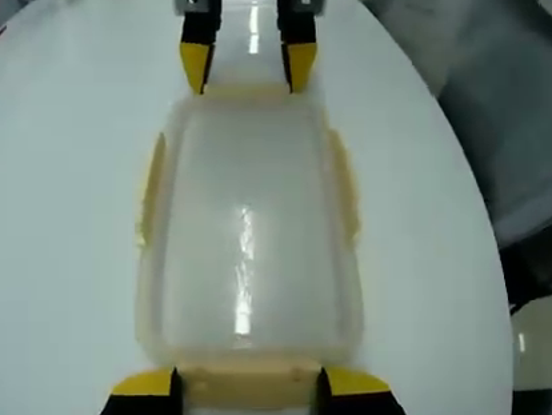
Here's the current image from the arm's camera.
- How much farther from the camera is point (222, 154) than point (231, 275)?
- 4 centimeters
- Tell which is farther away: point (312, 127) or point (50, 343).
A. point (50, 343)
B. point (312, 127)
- B
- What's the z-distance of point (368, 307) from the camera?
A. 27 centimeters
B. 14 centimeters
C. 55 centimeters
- B
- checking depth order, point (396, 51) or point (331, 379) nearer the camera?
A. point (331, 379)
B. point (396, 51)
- A
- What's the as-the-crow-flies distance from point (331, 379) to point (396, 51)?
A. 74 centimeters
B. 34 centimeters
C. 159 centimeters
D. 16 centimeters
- B
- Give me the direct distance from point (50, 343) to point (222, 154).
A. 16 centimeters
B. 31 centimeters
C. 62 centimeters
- A
